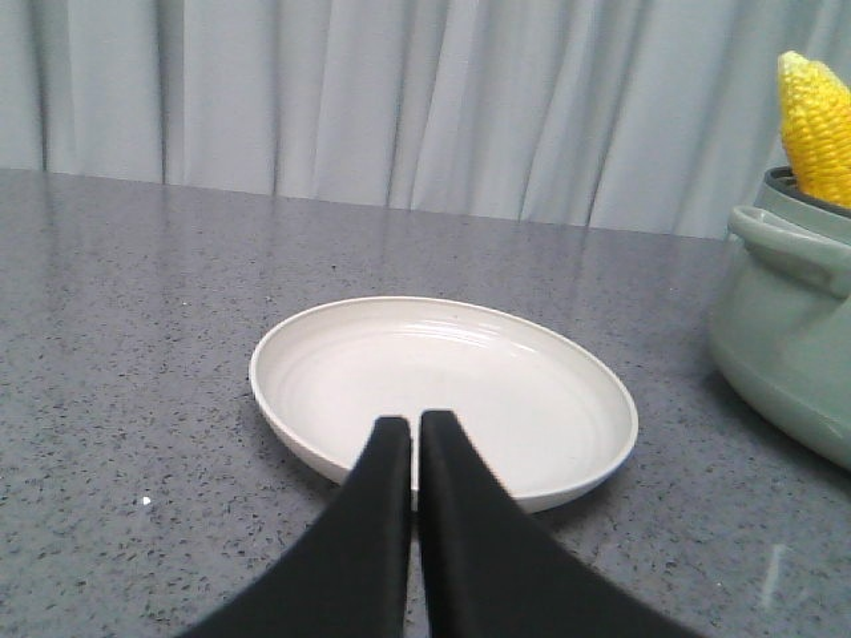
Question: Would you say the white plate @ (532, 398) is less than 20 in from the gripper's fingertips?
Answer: yes

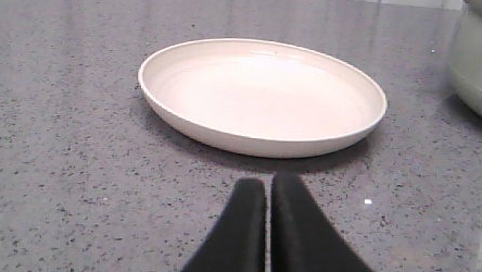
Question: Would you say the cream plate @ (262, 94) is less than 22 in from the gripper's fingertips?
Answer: yes

